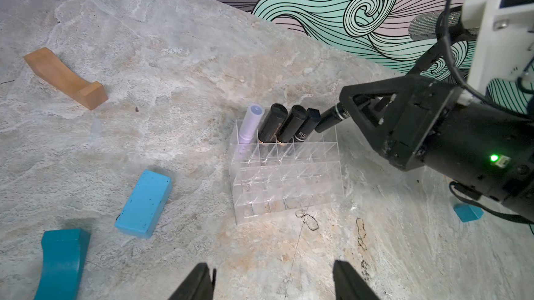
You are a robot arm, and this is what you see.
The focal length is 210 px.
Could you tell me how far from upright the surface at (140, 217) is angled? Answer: 89 degrees.
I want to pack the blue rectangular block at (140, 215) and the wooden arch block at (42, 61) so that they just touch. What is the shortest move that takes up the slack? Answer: 0.110 metres.
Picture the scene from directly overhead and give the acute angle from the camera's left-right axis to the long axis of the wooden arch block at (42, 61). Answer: 27 degrees.
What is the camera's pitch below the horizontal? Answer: 54 degrees.
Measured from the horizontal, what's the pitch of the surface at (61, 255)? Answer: 30 degrees.
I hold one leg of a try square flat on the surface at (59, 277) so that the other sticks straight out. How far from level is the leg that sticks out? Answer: 81 degrees.
